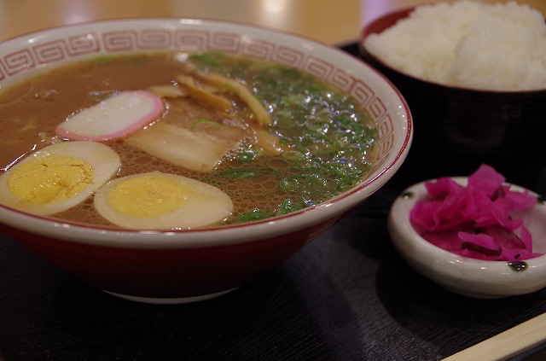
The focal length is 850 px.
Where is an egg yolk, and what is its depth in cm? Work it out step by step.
Location: (49, 178)
Endpoints: (8, 185), (93, 171)
Apparent size = sqrt((93 - 8)**2 + (185 - 171)**2) = 86 px
Real size ~ 3.7 cm
Distance = focal length * real size / apparent size = 850 * 3.7 / 86 = 36.6 cm
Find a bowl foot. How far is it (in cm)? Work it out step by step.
Location: (171, 300)
Endpoints: (102, 290), (237, 287)
Apparent size = sqrt((237 - 102)**2 + (290 - 287)**2) = 135 px
Real size ~ 5.9 cm
Distance = focal length * real size / apparent size = 850 * 5.9 / 135 = 37.1 cm
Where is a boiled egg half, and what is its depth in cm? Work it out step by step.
Location: (162, 202)
Endpoints: (94, 200), (232, 204)
Apparent size = sqrt((232 - 94)**2 + (204 - 200)**2) = 138 px
Real size ~ 5.7 cm
Distance = focal length * real size / apparent size = 850 * 5.7 / 138 = 35.1 cm
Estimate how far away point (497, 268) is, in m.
0.378
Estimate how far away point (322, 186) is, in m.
0.380
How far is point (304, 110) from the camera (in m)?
0.452
